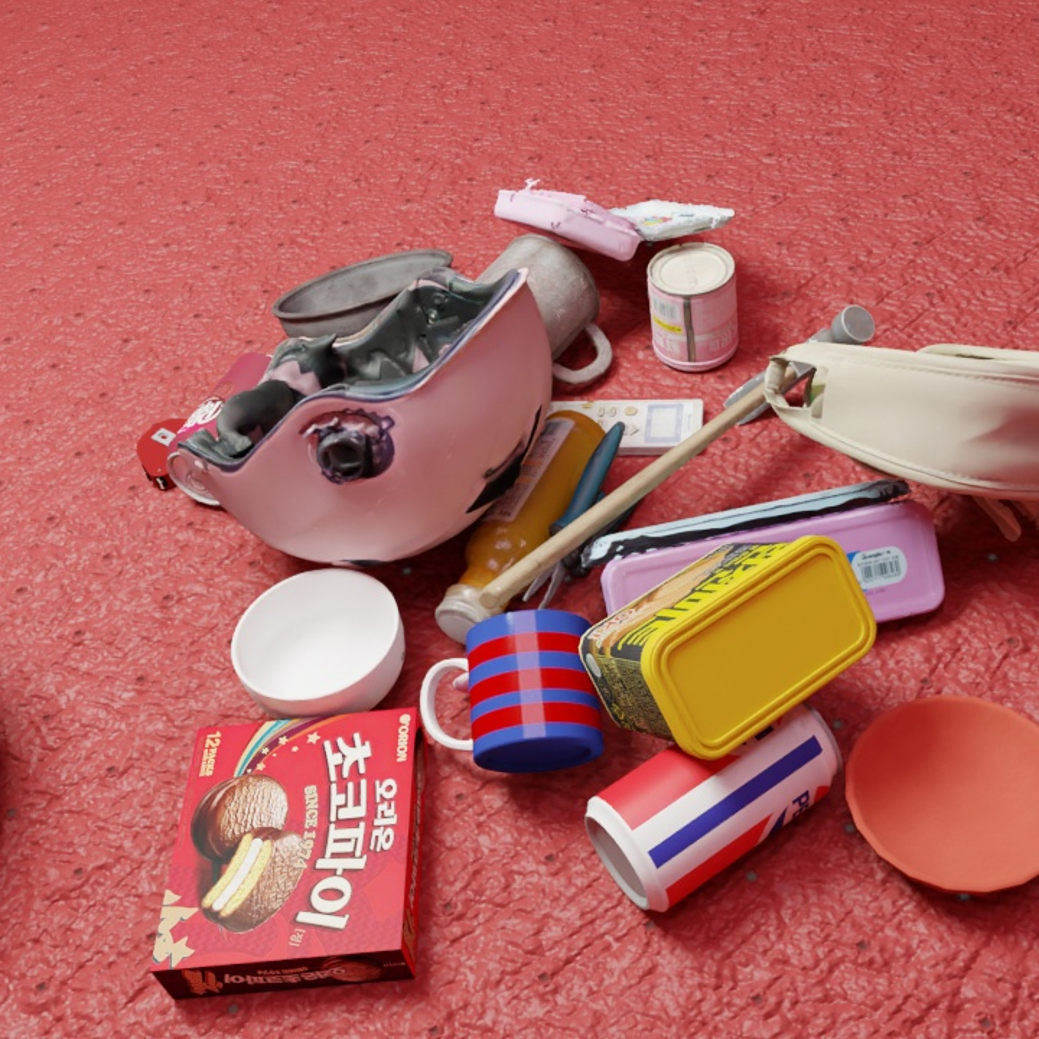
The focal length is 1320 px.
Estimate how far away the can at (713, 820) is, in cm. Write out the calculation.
Opposite edges: (606, 869), (821, 716)
Real size parallel to the image plane ≈ 14.4 cm
Apparent size = √((821 - 606)² + (869 - 716)²) = 264 px
Distance = focal length × real size / apparent size = 1320 × 14.4 / 264 = 72.0 cm
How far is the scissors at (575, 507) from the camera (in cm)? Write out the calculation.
Opposite edges: (624, 425), (521, 599)
Real size parallel to the image plane ≈ 13.6 cm
Apparent size = √((624 - 521)² + (599 - 425)²) = 202 px
Distance = focal length × real size / apparent size = 1320 × 13.6 / 202 = 88.9 cm
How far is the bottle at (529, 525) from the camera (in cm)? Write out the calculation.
Opposite edges: (587, 415), (447, 634)
Real size parallel to the image plane ≈ 17.4 cm
Apparent size = √((587 - 447)² + (634 - 415)²) = 260 px
Distance = focal length × real size / apparent size = 1320 × 17.4 / 260 = 88.3 cm
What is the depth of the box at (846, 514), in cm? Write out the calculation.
Opposite edges: (604, 605), (936, 539)
Real size parallel to the image plane ≈ 21.7 cm
Apparent size = √((936 - 604)² + (605 - 539)²) = 338 px
Distance = focal length × real size / apparent size = 1320 × 21.7 / 338 = 84.7 cm
